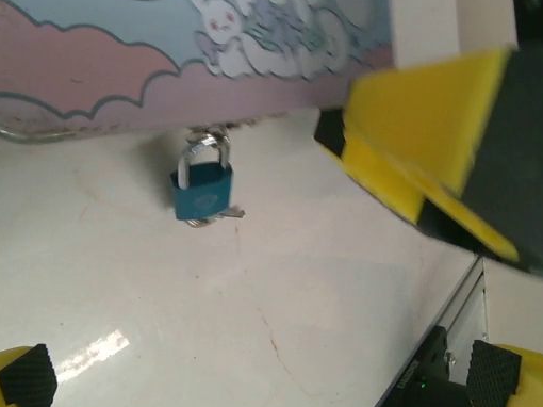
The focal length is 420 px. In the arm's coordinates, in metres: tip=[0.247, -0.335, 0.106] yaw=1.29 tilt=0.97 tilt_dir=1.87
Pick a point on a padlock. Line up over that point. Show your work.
Padlock: pixel (202, 189)
Going straight down, the gripper lands at: (67, 313)
Error right in the picture ≈ 0.044 m
Error up in the picture ≈ 0.046 m
Picture right, in the arm's axes = (cos(yaw), sin(yaw)) = (cos(1.29), sin(1.29)) = (0.277, 0.961)
Picture up, in the arm's axes = (-sin(yaw), cos(yaw)) = (-0.961, 0.277)
Move = error right * picture right + error up * picture up = 0.044 * (0.277, 0.961) + 0.046 * (-0.961, 0.277) = (-0.032, 0.055) m
Target = tip + move = (0.247, -0.335) + (-0.032, 0.055) = (0.215, -0.280) m
Distance to move = sqrt((-0.032)^2 + 0.055^2) = 0.064 m
Lined up before the move (within 0.02 m)? 0.064 >= 0.02, so no
